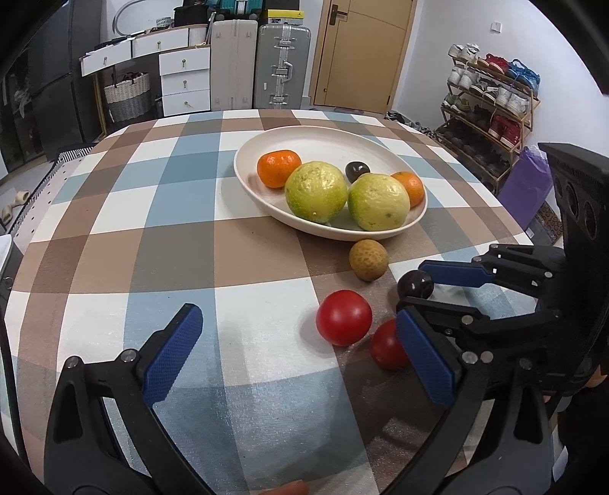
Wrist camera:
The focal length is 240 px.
Vertical direction in the photo, the white oval plate seen at 335,146 to the red tomato seen at 343,320: down.
Seen from the camera, the offset of the brown round fruit seen at 369,258 from the red tomato seen at 343,320 is 2.3 centimetres right, 2.9 centimetres up and 3.4 centimetres forward.
the red tomato seen at 343,320 is the destination; in depth from the camera, the white oval plate seen at 335,146 goes closer
